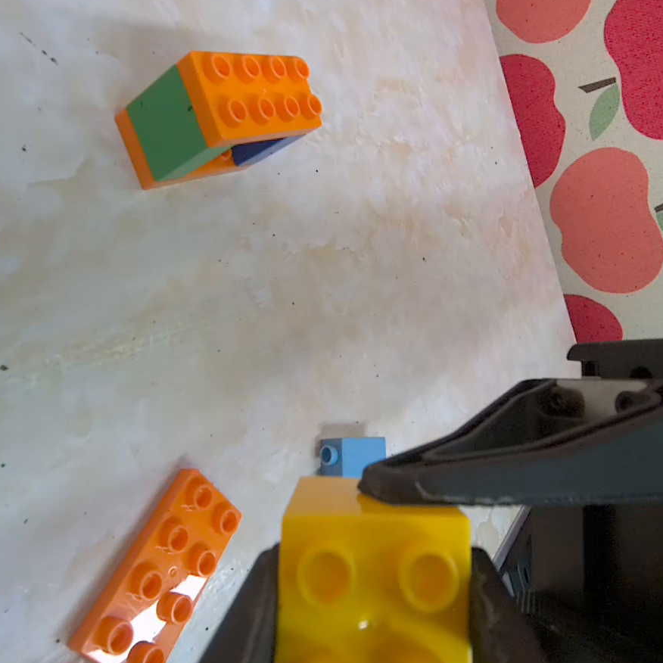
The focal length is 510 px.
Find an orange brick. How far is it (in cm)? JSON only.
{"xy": [125, 637], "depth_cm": 17.1}
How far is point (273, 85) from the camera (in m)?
0.218
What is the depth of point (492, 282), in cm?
50.7
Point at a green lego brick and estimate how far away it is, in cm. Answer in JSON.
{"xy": [165, 123], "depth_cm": 20.4}
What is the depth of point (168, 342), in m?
0.218
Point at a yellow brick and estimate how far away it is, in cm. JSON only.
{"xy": [372, 649], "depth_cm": 7.7}
